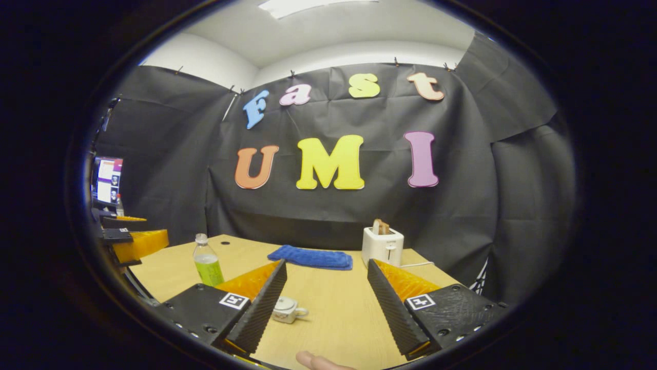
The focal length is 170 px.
From the lens, the surface at x=235, y=121 is about 1029 mm away.
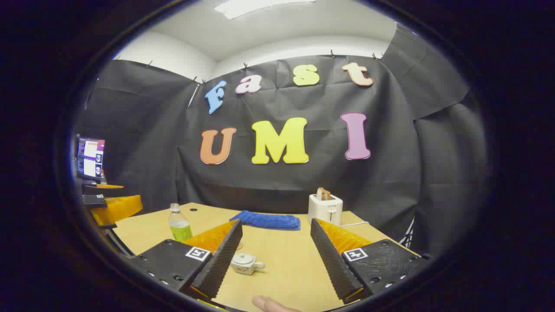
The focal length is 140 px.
From the lens, the surface at x=202, y=147 is about 934 mm away.
